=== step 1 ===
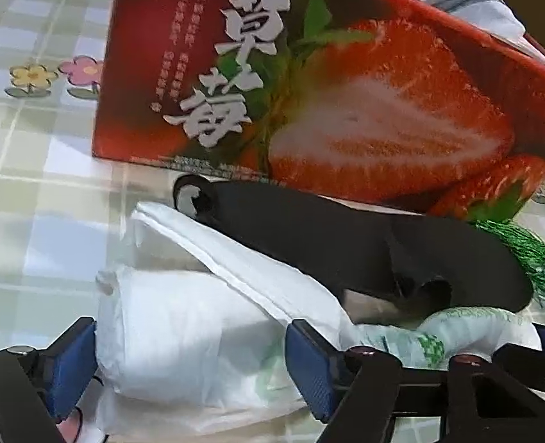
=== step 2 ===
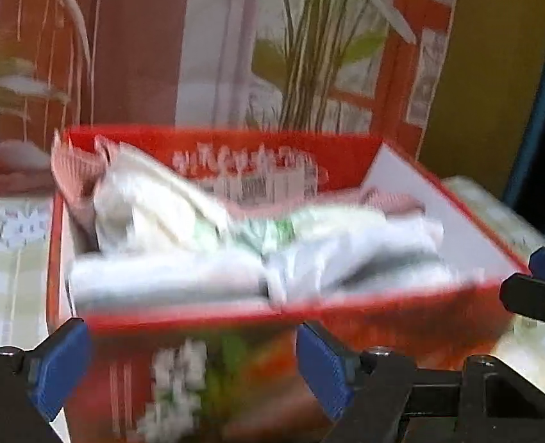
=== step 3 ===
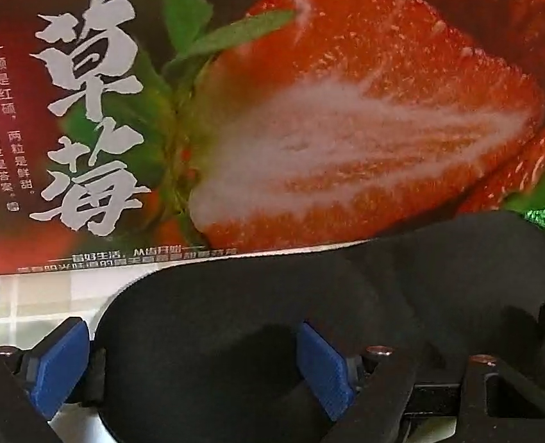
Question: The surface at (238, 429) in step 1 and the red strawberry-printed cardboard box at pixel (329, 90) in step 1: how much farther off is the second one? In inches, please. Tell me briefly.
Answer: Something like 2.7 inches.

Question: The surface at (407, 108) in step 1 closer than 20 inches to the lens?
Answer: Yep.

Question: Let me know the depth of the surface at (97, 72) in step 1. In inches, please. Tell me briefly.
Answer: Approximately 11.2 inches.

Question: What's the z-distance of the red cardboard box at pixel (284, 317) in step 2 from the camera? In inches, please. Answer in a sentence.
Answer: It's roughly 8.9 inches from the lens.

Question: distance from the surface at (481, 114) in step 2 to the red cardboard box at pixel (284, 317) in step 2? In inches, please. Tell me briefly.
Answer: About 26.0 inches, straight-line.

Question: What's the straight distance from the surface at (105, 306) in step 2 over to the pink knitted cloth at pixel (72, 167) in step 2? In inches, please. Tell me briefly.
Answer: Best guess: 4.4 inches.

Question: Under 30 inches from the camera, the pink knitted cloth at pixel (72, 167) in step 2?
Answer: Yep.

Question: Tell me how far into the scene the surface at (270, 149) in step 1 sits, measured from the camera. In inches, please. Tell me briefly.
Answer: Around 9.6 inches.

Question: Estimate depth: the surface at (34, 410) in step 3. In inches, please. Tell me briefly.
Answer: Looks like 2.7 inches.

